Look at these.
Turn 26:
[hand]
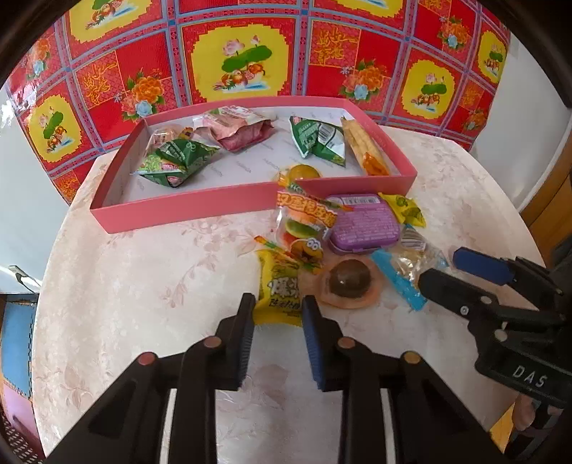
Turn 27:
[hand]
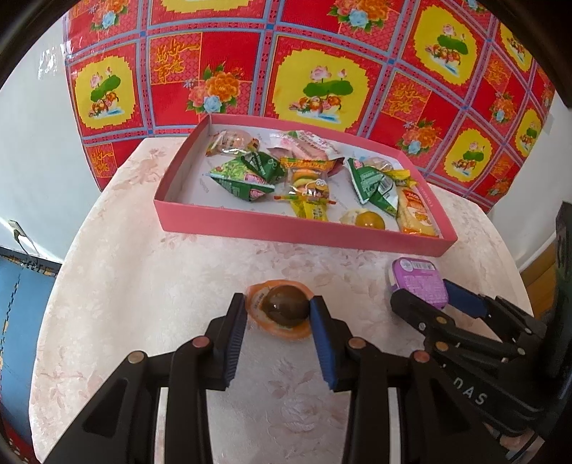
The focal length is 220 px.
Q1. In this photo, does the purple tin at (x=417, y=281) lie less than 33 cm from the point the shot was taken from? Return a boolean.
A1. True

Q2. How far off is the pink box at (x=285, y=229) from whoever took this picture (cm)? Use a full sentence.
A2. The distance from the camera to the pink box at (x=285, y=229) comes out to 15.5 cm.

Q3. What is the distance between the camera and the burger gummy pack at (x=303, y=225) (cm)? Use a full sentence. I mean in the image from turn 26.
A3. By my estimate, the burger gummy pack at (x=303, y=225) is 13.2 cm from the camera.

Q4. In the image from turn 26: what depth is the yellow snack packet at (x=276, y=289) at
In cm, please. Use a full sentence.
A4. The yellow snack packet at (x=276, y=289) has a depth from the camera of 11.0 cm.

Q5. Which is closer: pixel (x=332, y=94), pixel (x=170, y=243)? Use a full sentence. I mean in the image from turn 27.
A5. Of pixel (x=332, y=94) and pixel (x=170, y=243), the one in front from the camera's view is pixel (x=170, y=243).

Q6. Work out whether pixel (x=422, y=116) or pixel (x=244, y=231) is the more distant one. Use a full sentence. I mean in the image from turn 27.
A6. Measured from the camera, the farther of pixel (x=422, y=116) and pixel (x=244, y=231) is pixel (x=422, y=116).

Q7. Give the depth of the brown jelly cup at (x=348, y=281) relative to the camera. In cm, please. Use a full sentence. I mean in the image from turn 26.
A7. Relative to the camera, the brown jelly cup at (x=348, y=281) sits at a depth of 12.4 cm.

